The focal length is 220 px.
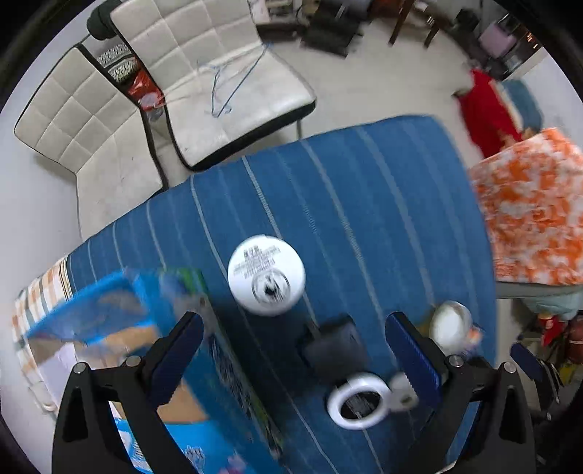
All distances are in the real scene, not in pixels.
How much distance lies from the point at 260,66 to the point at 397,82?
976 mm

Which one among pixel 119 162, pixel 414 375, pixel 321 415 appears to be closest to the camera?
pixel 414 375

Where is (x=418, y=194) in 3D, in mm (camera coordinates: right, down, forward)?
(141, -60, 217)

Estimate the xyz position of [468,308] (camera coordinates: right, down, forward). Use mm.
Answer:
(225, 78, 214)

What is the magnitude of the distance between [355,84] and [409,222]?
1212mm

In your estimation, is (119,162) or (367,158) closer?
(367,158)

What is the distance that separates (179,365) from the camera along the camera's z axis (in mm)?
80

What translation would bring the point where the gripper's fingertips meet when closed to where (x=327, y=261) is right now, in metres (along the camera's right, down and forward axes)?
(0.033, -0.021, 0.085)

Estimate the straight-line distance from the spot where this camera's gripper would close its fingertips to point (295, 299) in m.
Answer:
0.08

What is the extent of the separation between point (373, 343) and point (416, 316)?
58 millimetres

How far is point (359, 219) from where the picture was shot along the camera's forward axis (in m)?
0.22

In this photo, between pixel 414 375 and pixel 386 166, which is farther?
pixel 386 166

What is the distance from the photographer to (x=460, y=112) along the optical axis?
0.98 meters

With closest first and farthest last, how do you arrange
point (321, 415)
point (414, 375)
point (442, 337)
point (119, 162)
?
point (414, 375), point (442, 337), point (321, 415), point (119, 162)

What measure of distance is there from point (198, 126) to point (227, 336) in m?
0.58

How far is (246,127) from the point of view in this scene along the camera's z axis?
0.53 meters

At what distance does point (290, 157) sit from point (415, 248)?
0.540ft

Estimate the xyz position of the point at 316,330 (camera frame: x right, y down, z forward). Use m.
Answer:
(0.022, 0.079, 0.203)

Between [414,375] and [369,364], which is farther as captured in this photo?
[369,364]

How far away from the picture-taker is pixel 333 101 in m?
0.98

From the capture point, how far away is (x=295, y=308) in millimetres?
214

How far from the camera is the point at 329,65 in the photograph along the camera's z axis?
995mm

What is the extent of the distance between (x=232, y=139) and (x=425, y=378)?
61.6 centimetres

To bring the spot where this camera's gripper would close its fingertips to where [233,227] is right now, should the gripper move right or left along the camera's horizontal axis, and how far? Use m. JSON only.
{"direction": "left", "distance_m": 0.060}

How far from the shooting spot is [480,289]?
215 millimetres

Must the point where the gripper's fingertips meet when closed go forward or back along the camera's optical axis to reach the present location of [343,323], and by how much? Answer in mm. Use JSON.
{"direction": "forward", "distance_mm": 67}

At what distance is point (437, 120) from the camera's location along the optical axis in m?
0.22
